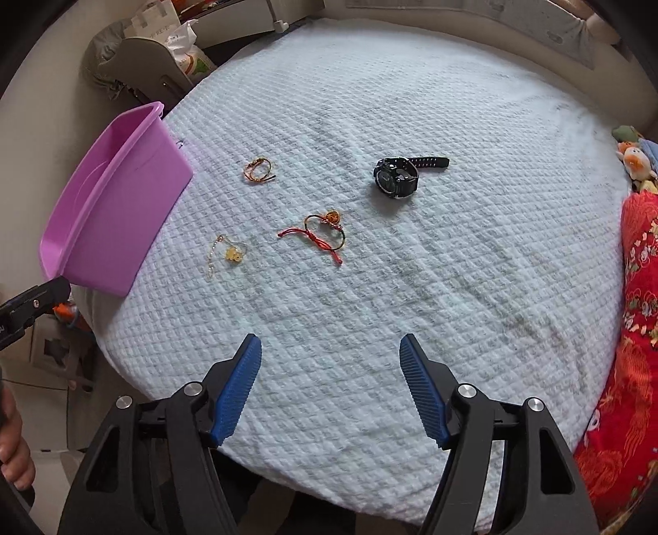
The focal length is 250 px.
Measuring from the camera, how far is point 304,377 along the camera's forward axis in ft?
0.982

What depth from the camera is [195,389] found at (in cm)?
7.3

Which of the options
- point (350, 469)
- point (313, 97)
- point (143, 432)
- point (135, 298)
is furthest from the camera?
point (313, 97)

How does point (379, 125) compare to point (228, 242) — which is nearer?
point (228, 242)

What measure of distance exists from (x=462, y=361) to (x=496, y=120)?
1.694 ft

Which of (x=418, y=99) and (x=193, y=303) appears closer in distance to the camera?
(x=193, y=303)

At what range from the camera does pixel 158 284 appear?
0.371 m

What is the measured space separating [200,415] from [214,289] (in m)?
0.317

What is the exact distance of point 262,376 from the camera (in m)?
0.306

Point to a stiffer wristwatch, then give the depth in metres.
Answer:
[396,176], 0.323 metres

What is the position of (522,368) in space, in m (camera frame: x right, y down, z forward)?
(0.262, 0.120, 0.256)

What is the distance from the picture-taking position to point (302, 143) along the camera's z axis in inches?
16.44

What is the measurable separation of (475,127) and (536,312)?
1.245 ft

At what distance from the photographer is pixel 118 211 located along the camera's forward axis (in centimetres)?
29.7

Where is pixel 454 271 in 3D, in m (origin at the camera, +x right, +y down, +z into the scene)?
(0.167, -0.012, 0.314)

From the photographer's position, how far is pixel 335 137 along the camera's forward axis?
1.338ft

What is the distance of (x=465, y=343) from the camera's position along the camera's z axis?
0.283 metres

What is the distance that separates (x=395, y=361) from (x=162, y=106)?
1.750 ft
